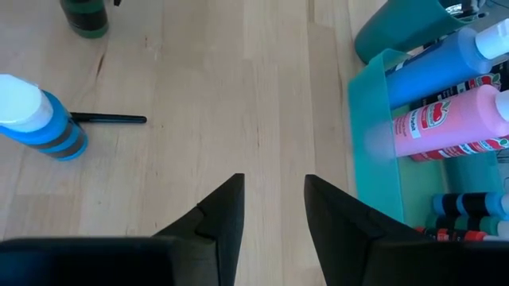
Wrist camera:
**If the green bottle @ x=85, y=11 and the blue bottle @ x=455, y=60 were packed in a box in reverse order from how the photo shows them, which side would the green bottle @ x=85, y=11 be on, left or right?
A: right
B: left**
A: right

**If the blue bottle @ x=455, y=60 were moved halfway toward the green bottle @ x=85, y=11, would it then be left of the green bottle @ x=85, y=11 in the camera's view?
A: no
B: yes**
A: no

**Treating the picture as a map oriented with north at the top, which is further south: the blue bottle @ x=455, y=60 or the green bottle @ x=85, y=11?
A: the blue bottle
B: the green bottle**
A: the blue bottle

